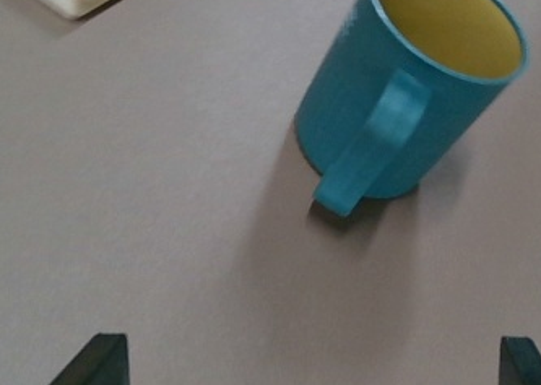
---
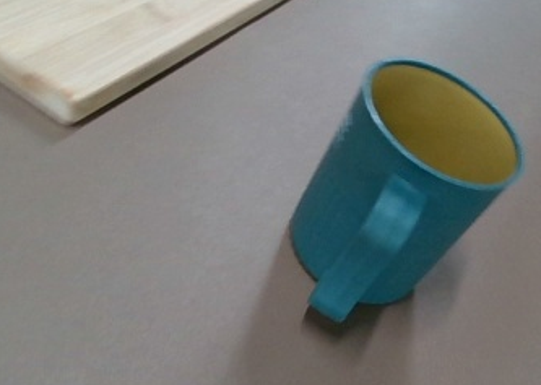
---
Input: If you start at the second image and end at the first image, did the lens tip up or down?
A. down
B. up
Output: A.
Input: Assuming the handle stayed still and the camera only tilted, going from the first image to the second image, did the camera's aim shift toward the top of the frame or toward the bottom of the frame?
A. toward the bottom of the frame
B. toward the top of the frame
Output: B.
